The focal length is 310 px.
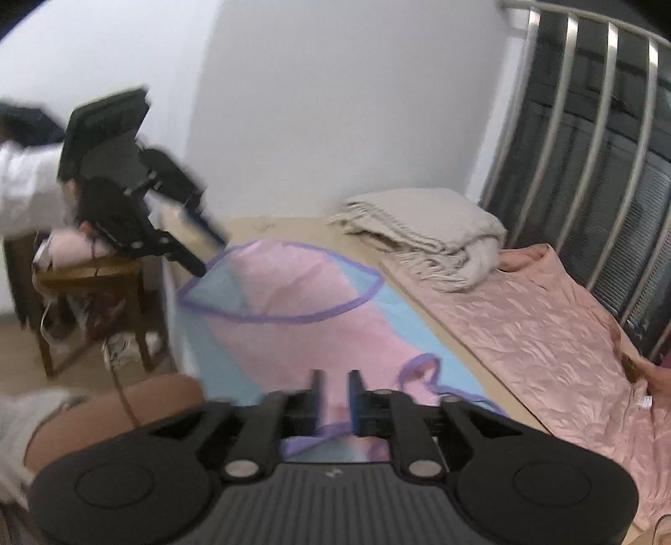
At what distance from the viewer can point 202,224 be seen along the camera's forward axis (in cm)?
29.4

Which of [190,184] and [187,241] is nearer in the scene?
[190,184]

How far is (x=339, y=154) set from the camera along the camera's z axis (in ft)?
2.03

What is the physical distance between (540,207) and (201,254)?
2.741 ft

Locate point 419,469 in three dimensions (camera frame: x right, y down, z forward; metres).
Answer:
(0.017, 0.034, 0.055)

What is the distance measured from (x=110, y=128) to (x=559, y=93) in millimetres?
996

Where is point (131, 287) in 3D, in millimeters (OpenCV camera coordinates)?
(-592, -41, 761)

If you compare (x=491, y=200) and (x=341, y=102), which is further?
(x=491, y=200)

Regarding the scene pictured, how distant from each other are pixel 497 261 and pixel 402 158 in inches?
13.79

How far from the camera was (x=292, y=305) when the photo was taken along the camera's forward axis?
36.3cm

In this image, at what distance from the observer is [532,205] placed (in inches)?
27.46

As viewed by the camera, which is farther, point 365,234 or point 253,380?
point 365,234

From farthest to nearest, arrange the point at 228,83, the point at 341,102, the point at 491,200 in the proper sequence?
the point at 491,200, the point at 341,102, the point at 228,83

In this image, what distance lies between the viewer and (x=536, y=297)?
1.943 feet

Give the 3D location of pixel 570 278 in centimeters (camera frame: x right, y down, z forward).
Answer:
(61.0, -6.0, 63.1)

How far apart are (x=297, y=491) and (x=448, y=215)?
602 millimetres

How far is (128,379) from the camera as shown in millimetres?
868

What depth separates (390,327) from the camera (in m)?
0.37

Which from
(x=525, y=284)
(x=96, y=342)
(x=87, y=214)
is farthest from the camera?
(x=96, y=342)

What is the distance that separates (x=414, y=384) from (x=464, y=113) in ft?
2.69

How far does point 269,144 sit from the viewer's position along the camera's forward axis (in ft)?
1.73

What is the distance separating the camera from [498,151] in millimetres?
811

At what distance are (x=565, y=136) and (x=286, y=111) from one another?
74.1cm
